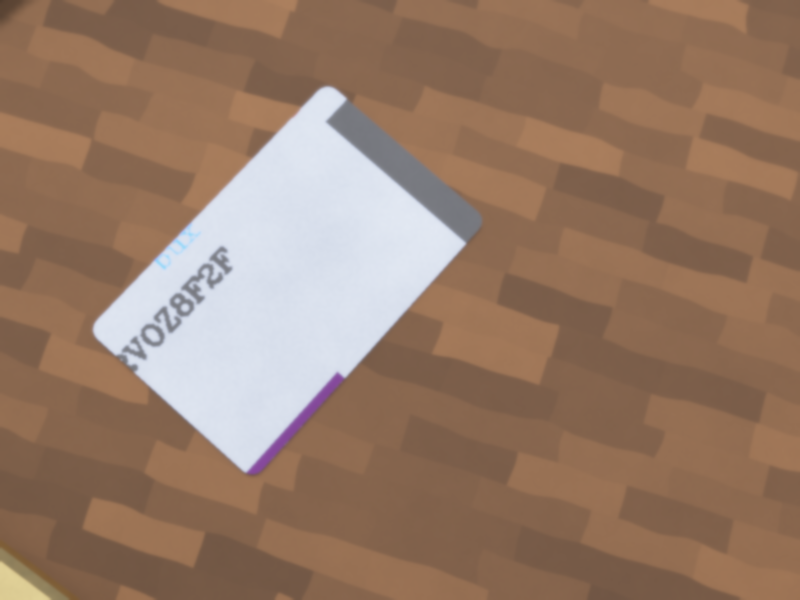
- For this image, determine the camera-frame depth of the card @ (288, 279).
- 28.5 cm
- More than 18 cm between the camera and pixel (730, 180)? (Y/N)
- Y
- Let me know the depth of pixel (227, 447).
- 27.6 cm
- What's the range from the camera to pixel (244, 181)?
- 28.9 cm
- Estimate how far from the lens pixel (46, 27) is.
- 29.5 cm
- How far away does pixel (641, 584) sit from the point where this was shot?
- 27.6 cm
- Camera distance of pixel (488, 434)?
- 28.1 cm
